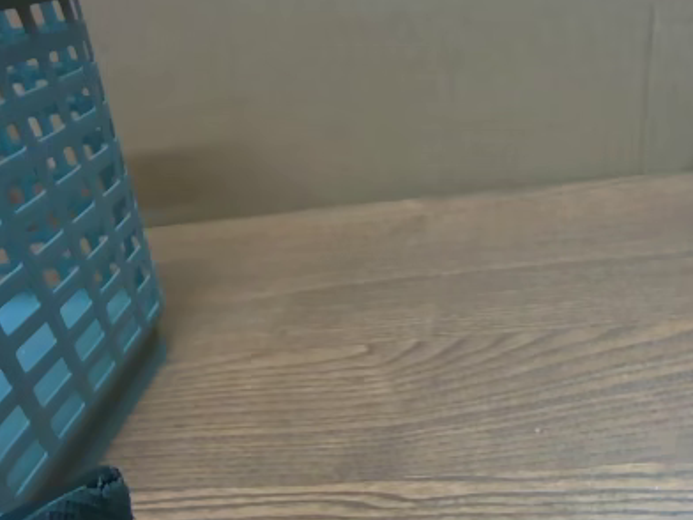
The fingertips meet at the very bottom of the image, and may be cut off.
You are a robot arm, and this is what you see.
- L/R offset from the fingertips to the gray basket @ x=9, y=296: 193 mm left
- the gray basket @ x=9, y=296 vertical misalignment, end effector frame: 44 mm down
